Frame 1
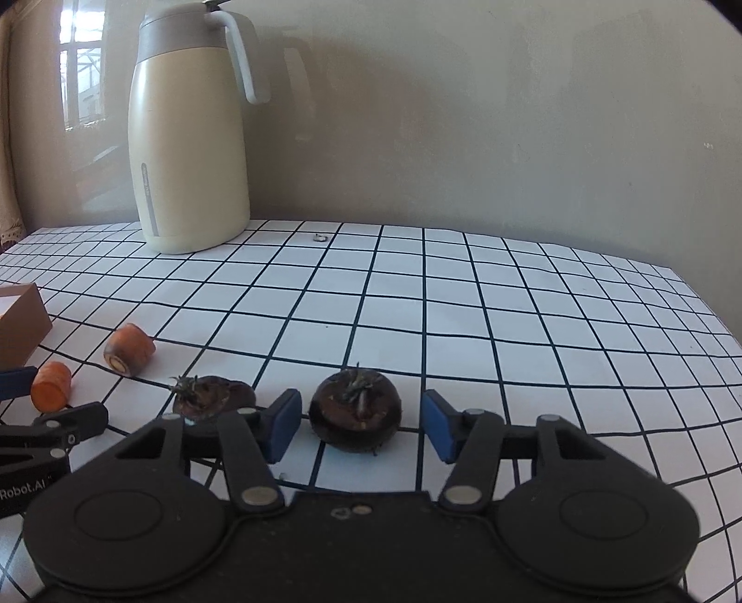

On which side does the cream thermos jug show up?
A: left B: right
A: left
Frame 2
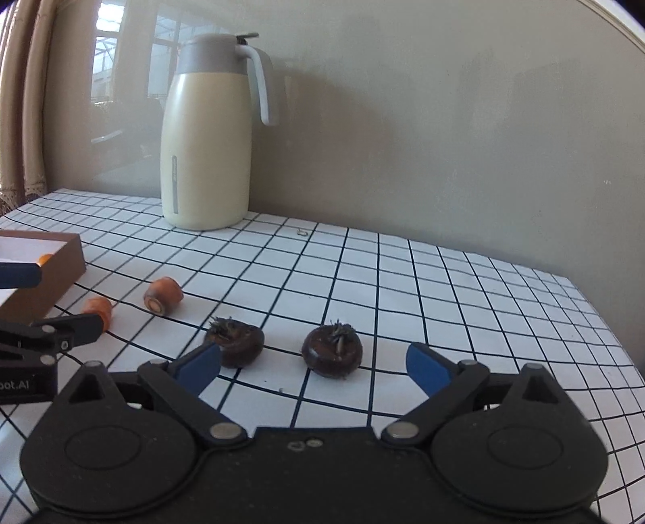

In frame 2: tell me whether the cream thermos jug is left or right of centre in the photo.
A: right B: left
B: left
